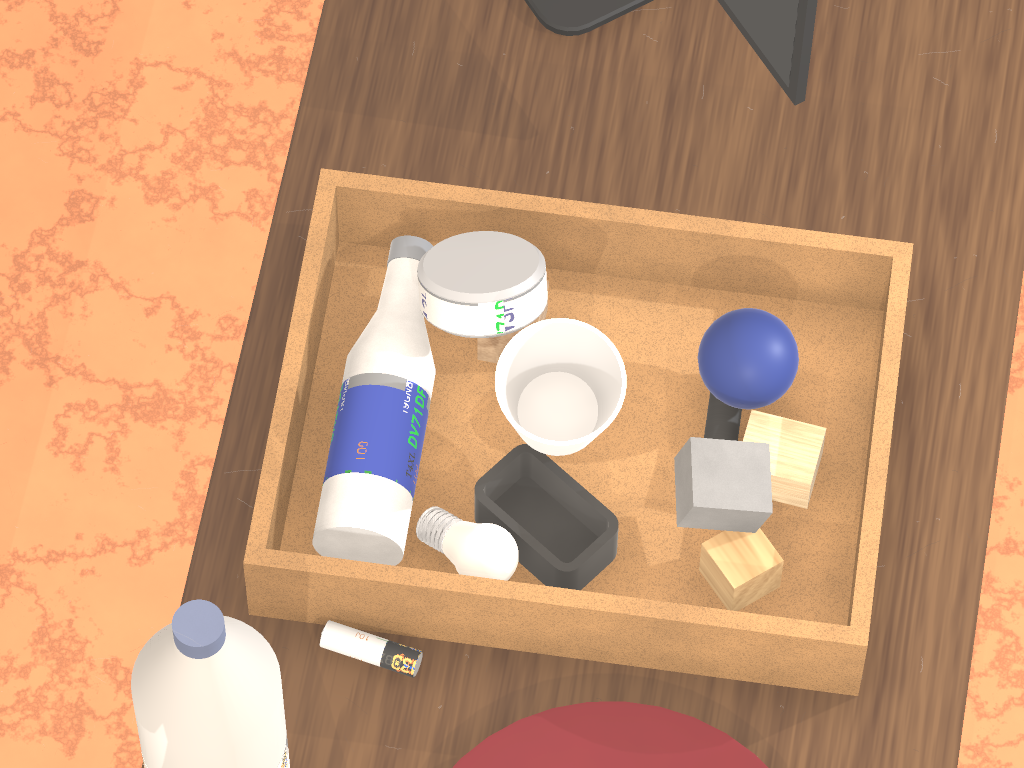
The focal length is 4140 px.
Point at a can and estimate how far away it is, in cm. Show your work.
Position in the image: (482, 284)
Endpoints: (418, 287), (546, 281)
Size in pixels = √((546 − 418)² + (287 − 281)²) = 128 px
Actual size ≈ 8.5 cm
Distance from the camera = focal length × actual size ÷ size in pixels = 4140 × 8.5 ÷ 128 = 274.9 cm
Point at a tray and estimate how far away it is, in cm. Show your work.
Position in the image: (547, 518)
Endpoints: (489, 470), (602, 569)
Size in pixels = √((602 − 489)² + (569 − 470)²) = 150 px
Actual size ≈ 9.8 cm
Distance from the camera = focal length × actual size ÷ size in pixels = 4140 × 9.8 ÷ 150 = 270.5 cm
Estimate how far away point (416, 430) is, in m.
2.719
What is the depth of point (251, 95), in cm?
389.1
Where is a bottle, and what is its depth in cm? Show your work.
Position in the image: (380, 423)
Endpoints: (340, 391), (429, 407)
Size in pixels = √((429 − 340)² + (407 − 391)²) = 90 px
Actual size ≈ 6.0 cm
Distance from the camera = focal length × actual size ÷ size in pixels = 4140 × 6.0 ÷ 90 = 276.0 cm
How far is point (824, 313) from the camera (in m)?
2.817
